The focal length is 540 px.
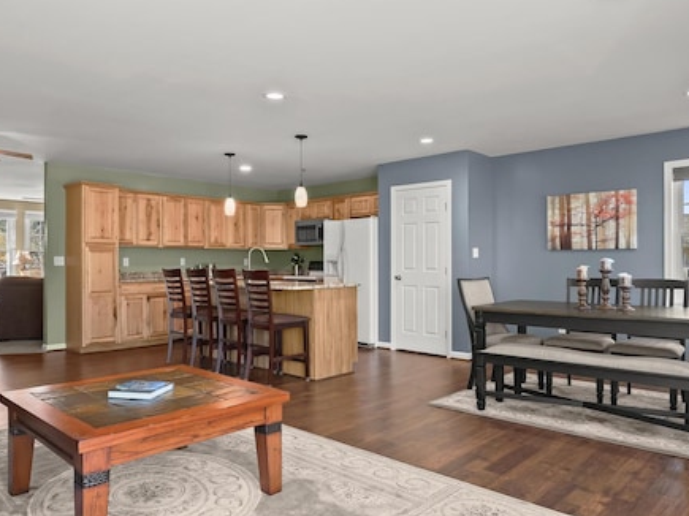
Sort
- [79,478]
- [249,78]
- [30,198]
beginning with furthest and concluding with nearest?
[30,198] → [249,78] → [79,478]

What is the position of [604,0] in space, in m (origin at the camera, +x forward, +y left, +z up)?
(2.69, -1.28, 1.27)

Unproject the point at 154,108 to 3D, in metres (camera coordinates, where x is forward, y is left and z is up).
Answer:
(4.48, 1.60, 1.26)

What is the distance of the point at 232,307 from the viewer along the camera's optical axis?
540 cm

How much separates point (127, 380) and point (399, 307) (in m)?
4.43

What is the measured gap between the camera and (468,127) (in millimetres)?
5205

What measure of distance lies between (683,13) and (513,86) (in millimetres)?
1270

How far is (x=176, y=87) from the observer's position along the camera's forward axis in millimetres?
3951

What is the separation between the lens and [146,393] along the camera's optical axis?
254 cm

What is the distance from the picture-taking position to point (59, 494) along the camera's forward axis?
2587 mm

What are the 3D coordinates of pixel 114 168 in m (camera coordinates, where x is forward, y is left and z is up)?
(7.42, 3.20, 1.25)

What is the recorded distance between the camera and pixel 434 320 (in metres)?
6.55

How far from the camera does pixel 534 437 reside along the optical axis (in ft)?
11.5

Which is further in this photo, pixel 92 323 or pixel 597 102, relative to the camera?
pixel 92 323

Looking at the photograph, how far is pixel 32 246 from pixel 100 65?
31.0 feet

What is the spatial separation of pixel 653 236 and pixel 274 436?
465cm

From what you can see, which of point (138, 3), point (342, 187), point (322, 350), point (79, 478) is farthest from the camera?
point (342, 187)

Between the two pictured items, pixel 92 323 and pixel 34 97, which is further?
pixel 92 323

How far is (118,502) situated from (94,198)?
530cm

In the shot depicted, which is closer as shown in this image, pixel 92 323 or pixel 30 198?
pixel 92 323

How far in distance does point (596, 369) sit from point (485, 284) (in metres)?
1.57

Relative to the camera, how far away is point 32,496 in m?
2.57

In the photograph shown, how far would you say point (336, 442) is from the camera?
3380 mm
